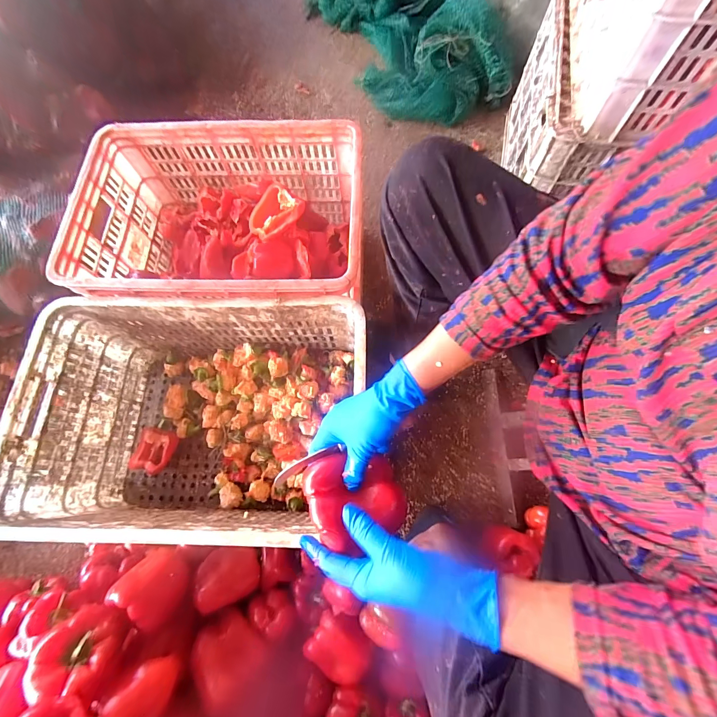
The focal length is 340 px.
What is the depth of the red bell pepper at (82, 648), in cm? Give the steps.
Endpoints: (123, 611), (29, 706)
Actual span ≈ 18.0 cm
Span in the image = √((123 - 29)² + (706 - 611)²) = 134 px
Distance from the camera = focal length · actual span / span in the image = 340 · 18.0 / 134 = 45.7 cm
